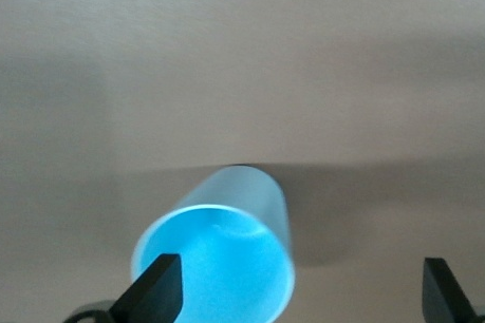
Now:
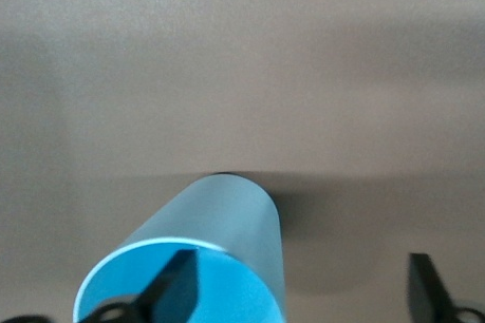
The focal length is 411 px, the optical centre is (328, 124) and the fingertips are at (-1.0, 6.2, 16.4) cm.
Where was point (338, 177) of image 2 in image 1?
[342, 165]
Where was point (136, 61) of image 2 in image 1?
[169, 76]
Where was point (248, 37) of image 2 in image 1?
[260, 55]
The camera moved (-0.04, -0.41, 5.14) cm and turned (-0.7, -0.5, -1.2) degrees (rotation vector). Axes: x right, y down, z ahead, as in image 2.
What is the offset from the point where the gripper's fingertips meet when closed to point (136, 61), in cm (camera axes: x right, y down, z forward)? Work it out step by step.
Match in image 1: (169, 76)
Lens distortion: small
With the camera's turn undone = (169, 76) rotated by (0.7, 0.5, 1.2) degrees = (174, 68)
Disparity in x = 174 − 136 = 38 px
Pixels from centre = 174 − 328 = -154 px
Depth = (focal length × move right − pixels from centre × move ahead) / disparity = (411 × (-0.04) − (-154) × 5.14) / 38 = (-16.44 − (-791.56)) / 38 = 775.12 / 38 = 20.4 cm
Right of the camera = (x − centre x) × depth / focal length = (136 − 328) × 20.4 / 411 = -9.5 cm
Down from the camera = (y − centre y) × depth / focal length = (61 − 124) × 20.4 / 411 = -3.1 cm
From the fingertips = (right, down, depth) − fingertips = (-9.5, -3.1, 20.4) − (-1.0, 6.2, 16.4) = (-8.5, -9.3, 4.0) cm
Between the fingers? no
